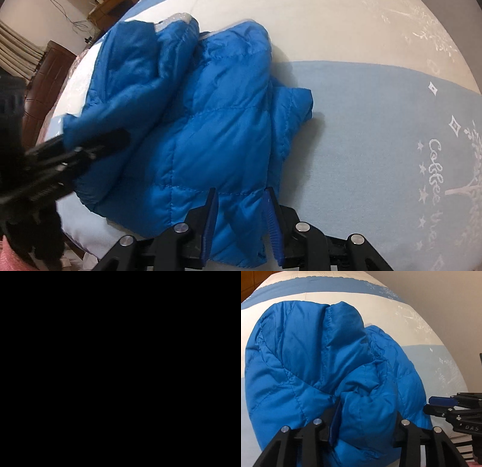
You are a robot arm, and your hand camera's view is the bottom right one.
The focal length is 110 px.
In the real scene, the surface at (x=357, y=293) and the surface at (x=377, y=306) are separated by 137 mm, point to point.
The image puts the surface at (x=352, y=305) at a depth of 378 mm.
In terms of distance to the camera, between the surface at (x=377, y=306) and the surface at (x=432, y=411) the larger belongs to the surface at (x=377, y=306).
Looking at the surface at (x=298, y=288) and the surface at (x=362, y=286), the one further back is the surface at (x=362, y=286).
The distance from the surface at (x=432, y=411) to the surface at (x=362, y=286) is 715 mm.
In camera coordinates, the surface at (x=443, y=336) has a depth of 506 mm.
The surface at (x=357, y=293) sits 462 mm from the camera.
